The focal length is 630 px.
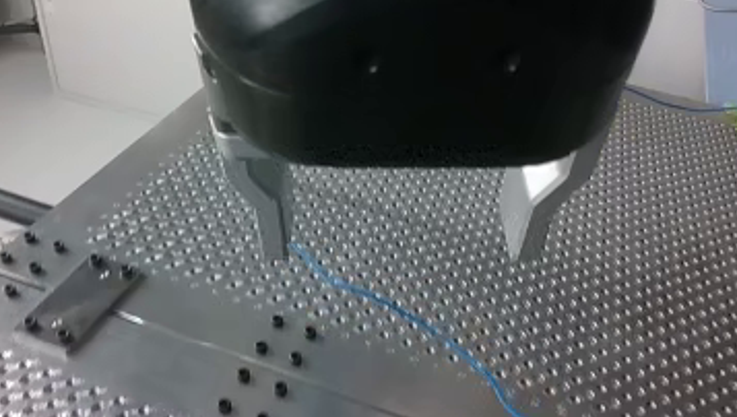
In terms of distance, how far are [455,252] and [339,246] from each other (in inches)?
4.55

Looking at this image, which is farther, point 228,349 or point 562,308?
point 562,308

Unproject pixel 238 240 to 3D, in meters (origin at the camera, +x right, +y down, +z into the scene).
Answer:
(-0.125, 0.031, 0.599)

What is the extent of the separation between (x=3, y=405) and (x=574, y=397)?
42.8 centimetres

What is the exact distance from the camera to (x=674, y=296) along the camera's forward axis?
24.29 inches

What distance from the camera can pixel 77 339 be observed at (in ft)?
1.573

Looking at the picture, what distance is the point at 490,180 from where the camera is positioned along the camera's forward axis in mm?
734

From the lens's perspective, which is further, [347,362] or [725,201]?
[725,201]

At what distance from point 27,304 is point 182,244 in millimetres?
137

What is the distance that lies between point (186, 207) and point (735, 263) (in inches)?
22.55

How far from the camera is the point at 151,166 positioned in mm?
672

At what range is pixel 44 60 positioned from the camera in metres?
2.168

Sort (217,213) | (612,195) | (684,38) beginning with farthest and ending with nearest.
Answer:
(684,38)
(612,195)
(217,213)

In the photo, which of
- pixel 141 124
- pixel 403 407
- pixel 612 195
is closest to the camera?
pixel 403 407

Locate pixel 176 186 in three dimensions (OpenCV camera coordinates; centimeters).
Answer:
(-20.0, -2.3, 64.9)

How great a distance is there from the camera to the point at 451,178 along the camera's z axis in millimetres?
729

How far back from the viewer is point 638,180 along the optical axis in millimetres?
775

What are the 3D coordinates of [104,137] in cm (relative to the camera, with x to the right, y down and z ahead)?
(-78.7, -21.2, 185.9)

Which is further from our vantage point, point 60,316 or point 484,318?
point 484,318

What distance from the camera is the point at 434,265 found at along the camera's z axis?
607 mm

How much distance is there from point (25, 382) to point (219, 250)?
0.193 meters

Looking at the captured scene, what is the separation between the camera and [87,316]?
1.632 ft

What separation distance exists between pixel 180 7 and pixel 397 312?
1.397m
